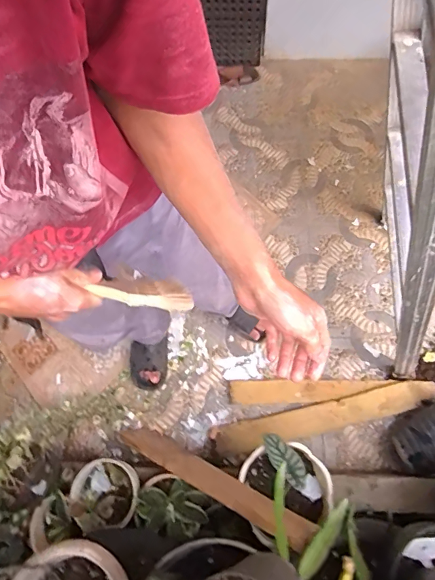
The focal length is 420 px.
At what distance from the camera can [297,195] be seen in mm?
1553

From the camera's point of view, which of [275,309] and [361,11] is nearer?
[275,309]

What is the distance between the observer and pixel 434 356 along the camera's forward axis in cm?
132.8

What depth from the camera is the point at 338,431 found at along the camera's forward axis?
1.265 m

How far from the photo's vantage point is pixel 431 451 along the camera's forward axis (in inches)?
45.77

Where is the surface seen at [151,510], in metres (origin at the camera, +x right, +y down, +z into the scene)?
(-0.151, 0.492, 1.042)

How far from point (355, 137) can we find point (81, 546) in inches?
59.85

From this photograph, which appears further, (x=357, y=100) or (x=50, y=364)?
(x=357, y=100)

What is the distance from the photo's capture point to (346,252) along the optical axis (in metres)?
1.454

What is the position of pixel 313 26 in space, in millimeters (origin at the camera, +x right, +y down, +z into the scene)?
(399, -1086, 1596)

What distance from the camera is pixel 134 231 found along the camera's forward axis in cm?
59.5

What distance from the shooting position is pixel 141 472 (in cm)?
116.4

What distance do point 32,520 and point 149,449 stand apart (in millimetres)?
306

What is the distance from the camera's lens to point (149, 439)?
3.956ft

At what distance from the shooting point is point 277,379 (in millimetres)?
1336

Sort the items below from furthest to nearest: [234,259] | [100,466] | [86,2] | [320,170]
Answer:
[320,170], [100,466], [234,259], [86,2]

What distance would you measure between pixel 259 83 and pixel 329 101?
304 millimetres

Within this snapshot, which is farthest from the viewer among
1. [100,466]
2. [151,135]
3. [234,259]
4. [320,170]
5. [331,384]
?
[320,170]

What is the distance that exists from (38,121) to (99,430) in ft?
4.062

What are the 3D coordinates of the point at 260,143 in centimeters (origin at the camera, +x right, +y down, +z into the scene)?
(17.3, -58.4, 159.9)

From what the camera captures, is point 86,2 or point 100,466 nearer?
point 86,2

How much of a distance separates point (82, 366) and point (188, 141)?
116.0 cm

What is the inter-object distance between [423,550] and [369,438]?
48.8cm
